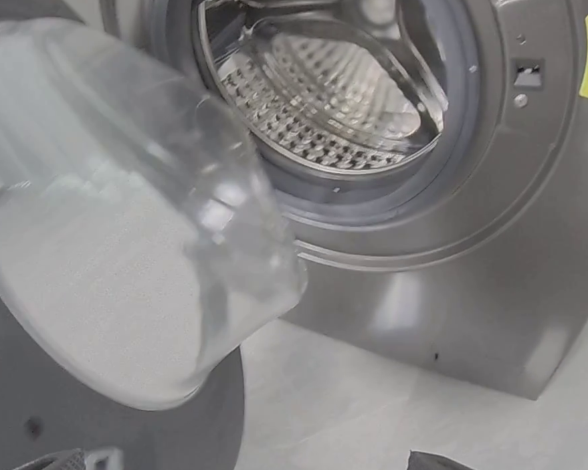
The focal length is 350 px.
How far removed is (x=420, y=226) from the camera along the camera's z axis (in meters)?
0.34

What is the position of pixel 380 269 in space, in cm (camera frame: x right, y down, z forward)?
(10.3, 3.9, 41.4)

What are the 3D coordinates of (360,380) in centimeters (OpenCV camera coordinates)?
(12.0, 24.4, 56.4)

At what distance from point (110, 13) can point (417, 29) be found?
1.320 feet

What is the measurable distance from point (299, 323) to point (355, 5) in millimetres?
548

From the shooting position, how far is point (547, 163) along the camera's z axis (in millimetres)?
234

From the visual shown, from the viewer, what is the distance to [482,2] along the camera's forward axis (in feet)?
0.63

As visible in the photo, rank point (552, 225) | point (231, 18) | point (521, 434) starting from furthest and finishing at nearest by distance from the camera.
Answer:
point (231, 18), point (521, 434), point (552, 225)

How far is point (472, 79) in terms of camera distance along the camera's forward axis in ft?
0.76

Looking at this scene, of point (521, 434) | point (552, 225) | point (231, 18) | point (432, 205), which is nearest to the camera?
point (552, 225)

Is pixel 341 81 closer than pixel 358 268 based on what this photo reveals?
No

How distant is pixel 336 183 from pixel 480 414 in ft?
1.33

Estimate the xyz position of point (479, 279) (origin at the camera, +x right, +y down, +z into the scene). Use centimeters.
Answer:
(19.4, 4.2, 34.5)

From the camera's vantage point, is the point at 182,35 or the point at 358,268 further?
the point at 358,268

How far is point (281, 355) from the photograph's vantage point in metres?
0.64

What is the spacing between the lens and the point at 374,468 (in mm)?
446

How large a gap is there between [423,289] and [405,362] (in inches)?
8.08

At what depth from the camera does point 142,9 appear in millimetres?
313

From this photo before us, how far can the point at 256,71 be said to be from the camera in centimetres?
61.4

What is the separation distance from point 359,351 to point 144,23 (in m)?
0.59

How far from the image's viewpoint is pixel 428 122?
22.41 inches

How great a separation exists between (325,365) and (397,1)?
0.59 m

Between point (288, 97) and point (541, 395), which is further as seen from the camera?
point (288, 97)
